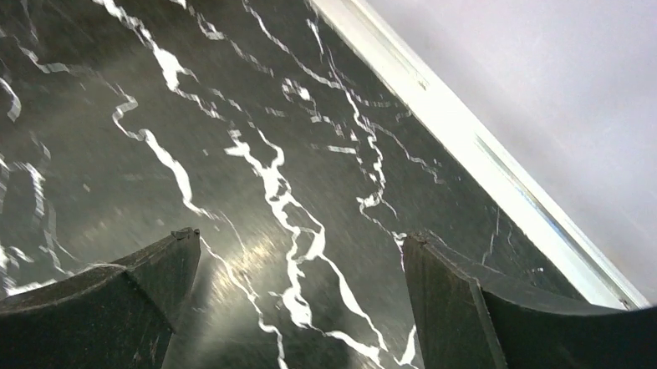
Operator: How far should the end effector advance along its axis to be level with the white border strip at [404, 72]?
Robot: 0.153 m.
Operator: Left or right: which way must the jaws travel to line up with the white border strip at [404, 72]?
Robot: Right.
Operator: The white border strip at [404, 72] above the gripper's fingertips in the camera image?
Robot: Yes.
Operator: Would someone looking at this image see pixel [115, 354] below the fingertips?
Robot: Yes.
